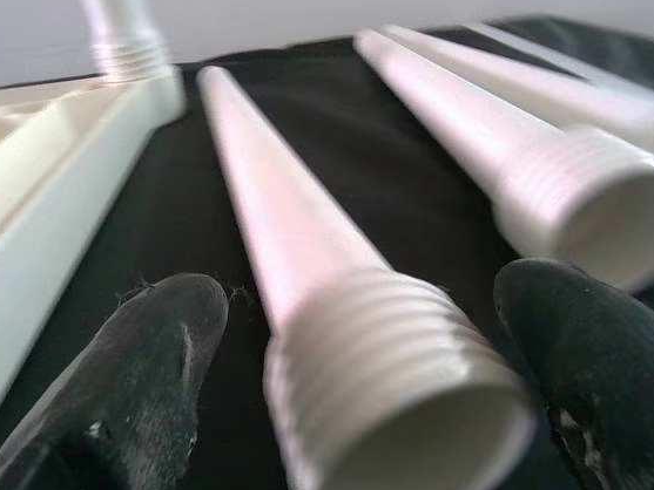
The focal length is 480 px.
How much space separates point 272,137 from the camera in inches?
8.28

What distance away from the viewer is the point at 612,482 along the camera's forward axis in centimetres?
6.4

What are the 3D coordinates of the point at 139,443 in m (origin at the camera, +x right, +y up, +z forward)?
(-0.024, -0.025, 0.060)

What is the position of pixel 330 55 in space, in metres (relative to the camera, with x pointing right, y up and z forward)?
(0.003, 0.193, 0.484)

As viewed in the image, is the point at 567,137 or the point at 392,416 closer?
the point at 392,416

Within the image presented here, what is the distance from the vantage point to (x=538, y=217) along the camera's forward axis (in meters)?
0.144

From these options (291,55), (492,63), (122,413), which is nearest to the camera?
(122,413)

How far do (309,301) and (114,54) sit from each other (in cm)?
26.3

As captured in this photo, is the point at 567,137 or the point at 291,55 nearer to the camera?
the point at 567,137

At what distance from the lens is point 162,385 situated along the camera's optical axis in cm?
6.7

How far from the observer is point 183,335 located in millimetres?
75

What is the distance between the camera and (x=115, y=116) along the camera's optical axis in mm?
279

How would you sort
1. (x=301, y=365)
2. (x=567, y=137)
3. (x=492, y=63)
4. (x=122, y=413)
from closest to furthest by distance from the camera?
(x=122, y=413) → (x=301, y=365) → (x=567, y=137) → (x=492, y=63)

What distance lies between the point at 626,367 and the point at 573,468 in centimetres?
1.9

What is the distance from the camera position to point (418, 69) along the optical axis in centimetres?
29.3

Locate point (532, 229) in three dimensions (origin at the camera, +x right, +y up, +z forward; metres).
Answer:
(0.063, 0.005, 0.147)

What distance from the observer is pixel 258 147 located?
0.201 metres

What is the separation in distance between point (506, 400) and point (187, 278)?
64mm

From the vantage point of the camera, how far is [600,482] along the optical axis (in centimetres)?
6.5

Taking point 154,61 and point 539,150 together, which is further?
point 154,61

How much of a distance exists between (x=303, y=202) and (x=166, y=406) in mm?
96

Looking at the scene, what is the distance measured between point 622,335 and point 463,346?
0.027 m
